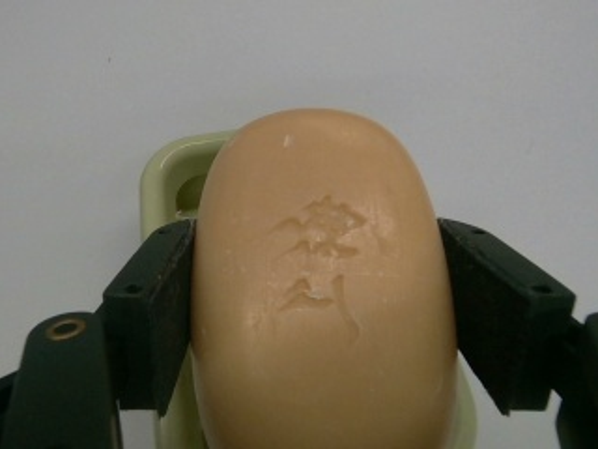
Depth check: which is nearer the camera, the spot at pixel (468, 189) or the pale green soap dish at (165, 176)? the pale green soap dish at (165, 176)
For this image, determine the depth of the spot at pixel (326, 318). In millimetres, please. around 73 mm
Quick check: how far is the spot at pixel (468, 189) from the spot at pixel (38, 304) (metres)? around 0.181 m
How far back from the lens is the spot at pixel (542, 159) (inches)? around 7.5 in
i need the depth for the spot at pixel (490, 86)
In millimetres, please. around 211 mm
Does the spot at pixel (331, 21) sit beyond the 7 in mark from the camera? yes
